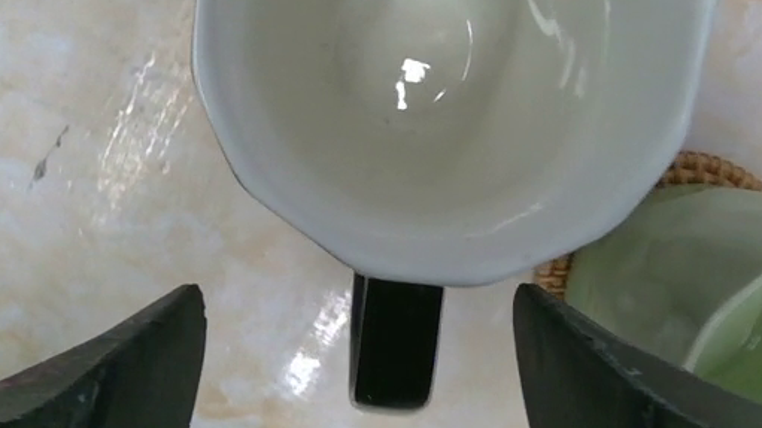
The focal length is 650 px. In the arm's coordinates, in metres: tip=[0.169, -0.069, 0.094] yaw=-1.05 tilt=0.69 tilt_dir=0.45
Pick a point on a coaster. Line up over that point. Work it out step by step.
Coaster: pixel (698, 169)
Where the gripper would land: (349, 231)
Offset right in the image ~ 0.122 m
Offset up in the image ~ 0.023 m
Image right, in the arm's axes = (cos(yaw), sin(yaw)) = (cos(-1.05), sin(-1.05)) = (0.498, -0.867)
Image up, in the arm's axes = (-sin(yaw), cos(yaw)) = (0.867, 0.498)
Move = offset right * image right + offset up * image up = 0.122 * (0.498, -0.867) + 0.023 * (0.867, 0.498) = (0.081, -0.094) m
New position = tip + move = (0.169, -0.069) + (0.081, -0.094) = (0.250, -0.163) m
Length of the move = sqrt(0.081**2 + (-0.094)**2) = 0.124 m
Lined up to begin with (within 0.02 m)? 0.124 >= 0.02, so no
